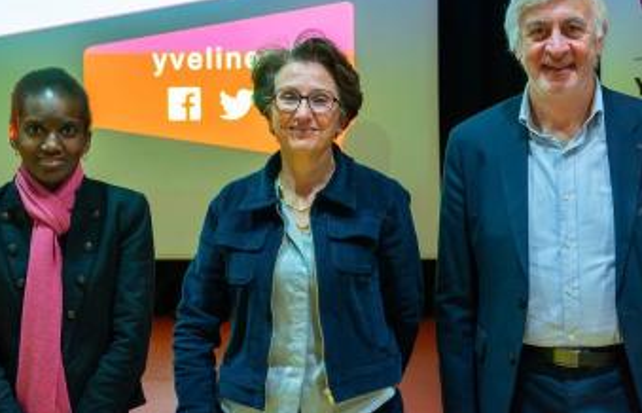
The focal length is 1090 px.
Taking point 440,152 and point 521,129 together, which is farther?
point 440,152

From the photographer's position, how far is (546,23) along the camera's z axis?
69.3 inches

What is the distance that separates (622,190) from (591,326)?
0.77 ft

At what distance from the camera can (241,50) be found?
17.7 feet

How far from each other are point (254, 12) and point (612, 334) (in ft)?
12.8

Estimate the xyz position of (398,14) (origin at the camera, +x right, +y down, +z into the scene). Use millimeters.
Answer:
(385, -948, 5388)

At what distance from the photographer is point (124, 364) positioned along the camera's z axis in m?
2.02

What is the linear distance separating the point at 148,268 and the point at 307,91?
0.50 m

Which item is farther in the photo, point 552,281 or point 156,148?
point 156,148

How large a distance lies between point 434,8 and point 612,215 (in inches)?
147

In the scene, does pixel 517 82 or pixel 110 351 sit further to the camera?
pixel 517 82

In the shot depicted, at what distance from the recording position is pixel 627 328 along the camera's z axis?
175 cm

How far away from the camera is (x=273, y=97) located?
1.86 m

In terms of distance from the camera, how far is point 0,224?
2018 mm

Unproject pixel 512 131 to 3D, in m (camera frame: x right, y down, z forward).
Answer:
(0.33, -0.13, 1.87)

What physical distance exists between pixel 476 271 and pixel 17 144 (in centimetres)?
85

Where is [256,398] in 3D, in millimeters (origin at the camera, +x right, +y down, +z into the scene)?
(-108, 325, 1851)

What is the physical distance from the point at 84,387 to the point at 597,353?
3.04 feet

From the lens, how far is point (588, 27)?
1.76 m

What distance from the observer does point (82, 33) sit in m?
5.53

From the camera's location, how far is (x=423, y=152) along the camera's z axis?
5.44 metres
